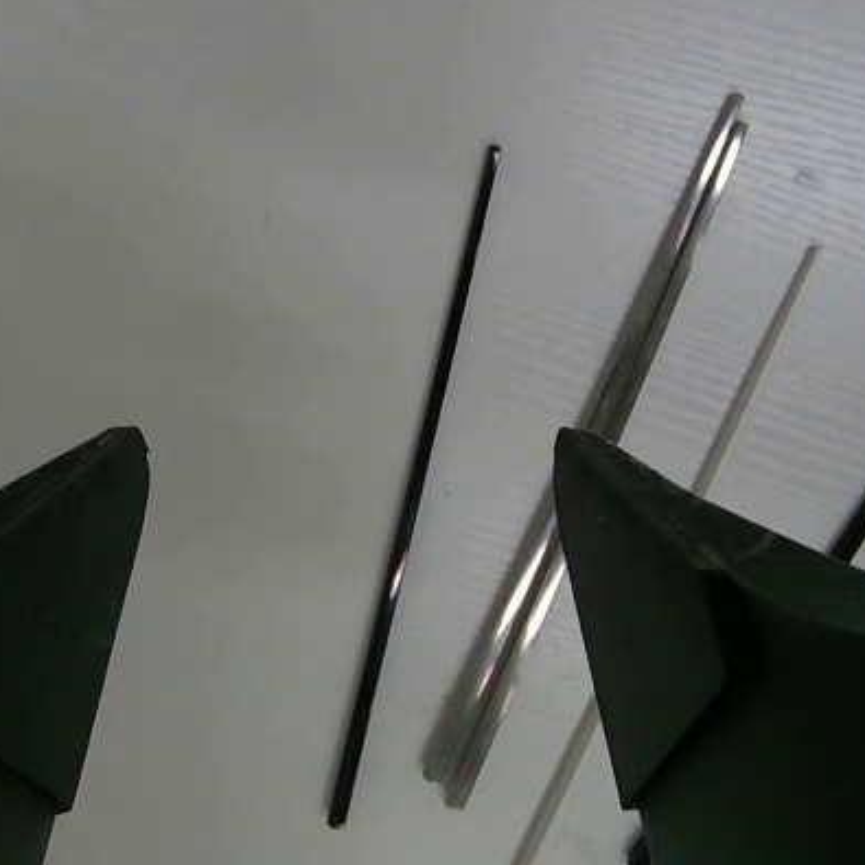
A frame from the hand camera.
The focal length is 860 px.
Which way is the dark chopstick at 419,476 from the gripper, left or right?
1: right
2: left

1

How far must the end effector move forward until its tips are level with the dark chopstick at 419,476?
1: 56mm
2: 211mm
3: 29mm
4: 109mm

1

